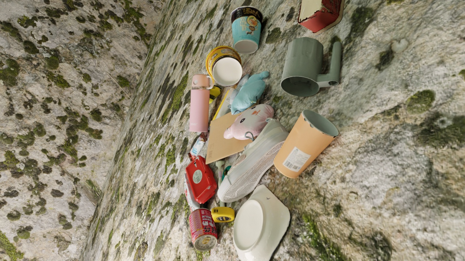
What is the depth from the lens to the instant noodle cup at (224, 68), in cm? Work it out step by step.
Opposite edges: (223, 45), (223, 86)
Actual size parallel to the image plane ≈ 13.0 cm
Size in pixels = 86 - 45 = 41 px
Focal length ≈ 330 px
Depth = focal length * actual size / size in pixels = 330 * 13.0 / 41 = 104.6 cm
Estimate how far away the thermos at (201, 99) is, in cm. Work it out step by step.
Opposite edges: (203, 74), (196, 131)
Actual size parallel to the image plane ≈ 20.1 cm
Size in pixels = sqrt((203 - 196)^2 + (131 - 74)^2) = 57 px
Depth = focal length * actual size / size in pixels = 330 * 20.1 / 57 = 116.4 cm
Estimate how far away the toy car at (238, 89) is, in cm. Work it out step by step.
Opposite edges: (247, 74), (227, 107)
Actual size parallel to the image plane ≈ 11.7 cm
Size in pixels = sqrt((247 - 227)^2 + (107 - 74)^2) = 39 px
Depth = focal length * actual size / size in pixels = 330 * 11.7 / 39 = 99.0 cm
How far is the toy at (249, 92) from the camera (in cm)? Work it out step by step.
Opposite edges: (266, 70), (235, 114)
Actual size parallel to the image plane ≈ 14.6 cm
Size in pixels = sqrt((266 - 235)^2 + (114 - 70)^2) = 54 px
Depth = focal length * actual size / size in pixels = 330 * 14.6 / 54 = 89.2 cm
